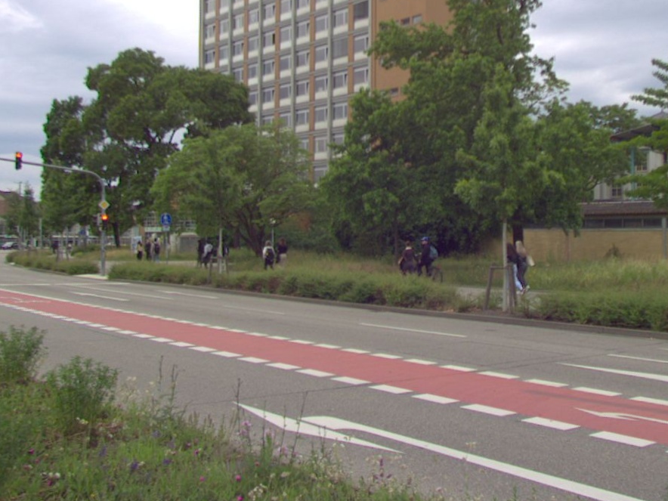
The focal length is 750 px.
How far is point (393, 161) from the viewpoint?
109 ft

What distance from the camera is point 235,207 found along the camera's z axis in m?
29.4

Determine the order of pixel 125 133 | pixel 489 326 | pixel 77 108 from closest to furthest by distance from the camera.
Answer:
pixel 489 326, pixel 125 133, pixel 77 108

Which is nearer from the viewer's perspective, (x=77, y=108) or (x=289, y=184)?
(x=289, y=184)

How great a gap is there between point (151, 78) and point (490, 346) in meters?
69.5

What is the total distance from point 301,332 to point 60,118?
70.1 m

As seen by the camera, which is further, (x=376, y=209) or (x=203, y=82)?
(x=203, y=82)

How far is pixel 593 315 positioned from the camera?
1573cm

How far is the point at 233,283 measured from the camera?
27249 millimetres

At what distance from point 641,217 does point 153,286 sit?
23319 mm

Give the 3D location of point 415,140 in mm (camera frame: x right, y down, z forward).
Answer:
(3530, -4643, 32321)

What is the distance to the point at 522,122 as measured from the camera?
60.0 ft

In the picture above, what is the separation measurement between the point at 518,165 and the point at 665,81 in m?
10.3

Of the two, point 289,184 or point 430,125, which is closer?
point 430,125

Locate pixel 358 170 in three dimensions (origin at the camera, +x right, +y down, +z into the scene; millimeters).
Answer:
(983, -3075, 29594)

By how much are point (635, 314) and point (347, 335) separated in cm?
584

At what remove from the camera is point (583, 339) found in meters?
13.9

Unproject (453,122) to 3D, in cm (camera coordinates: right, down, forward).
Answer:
(474, -489, 2933)

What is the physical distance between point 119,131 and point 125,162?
10.5ft

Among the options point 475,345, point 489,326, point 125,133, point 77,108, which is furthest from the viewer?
point 77,108

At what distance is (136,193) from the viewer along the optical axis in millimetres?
70169

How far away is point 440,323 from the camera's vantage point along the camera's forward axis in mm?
17117

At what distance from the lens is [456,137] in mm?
28596
